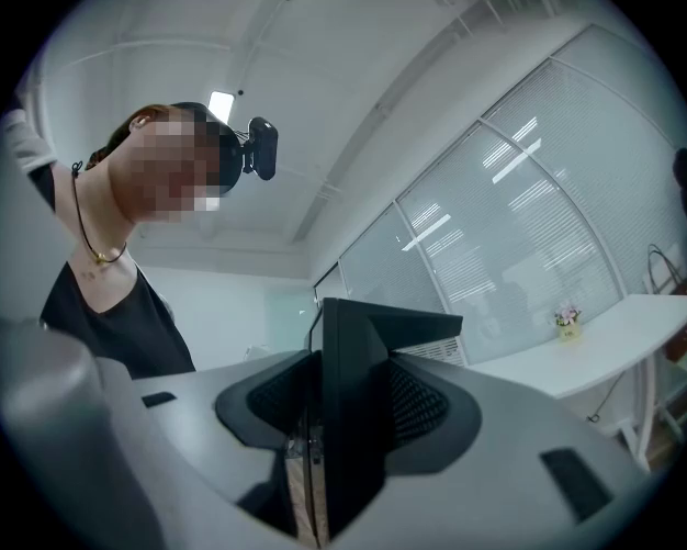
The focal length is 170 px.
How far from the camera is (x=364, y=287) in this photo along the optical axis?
1758 millimetres

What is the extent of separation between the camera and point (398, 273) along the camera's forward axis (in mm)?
1417

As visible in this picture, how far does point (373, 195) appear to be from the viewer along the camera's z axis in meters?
1.742

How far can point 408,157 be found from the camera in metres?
1.352

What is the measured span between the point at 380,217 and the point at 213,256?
259.4 cm

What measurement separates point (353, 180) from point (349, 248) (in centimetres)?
96.1

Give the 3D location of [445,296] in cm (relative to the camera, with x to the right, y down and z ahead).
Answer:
(72.7, 15.8, 107.4)

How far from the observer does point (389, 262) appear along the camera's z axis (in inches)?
59.89

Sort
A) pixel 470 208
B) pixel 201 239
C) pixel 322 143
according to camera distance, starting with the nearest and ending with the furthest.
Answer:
pixel 470 208 < pixel 322 143 < pixel 201 239

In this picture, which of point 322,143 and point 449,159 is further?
point 322,143

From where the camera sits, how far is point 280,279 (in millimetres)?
2641

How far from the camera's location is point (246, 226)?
2647 mm

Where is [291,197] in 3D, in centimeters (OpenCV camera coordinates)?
(-81.1, -121.1, 237.2)

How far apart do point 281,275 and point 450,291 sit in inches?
96.30

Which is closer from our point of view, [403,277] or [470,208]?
[470,208]

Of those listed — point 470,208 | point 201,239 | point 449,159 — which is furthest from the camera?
point 201,239

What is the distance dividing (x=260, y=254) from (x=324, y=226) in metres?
1.209

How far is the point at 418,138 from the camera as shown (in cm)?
125.0

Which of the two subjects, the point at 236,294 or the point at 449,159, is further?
the point at 236,294

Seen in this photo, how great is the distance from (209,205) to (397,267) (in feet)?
9.110

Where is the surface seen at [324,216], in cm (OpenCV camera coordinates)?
(-32.3, -97.8, 268.4)

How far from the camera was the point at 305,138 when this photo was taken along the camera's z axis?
5.406ft

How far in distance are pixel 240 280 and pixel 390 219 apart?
2281 mm
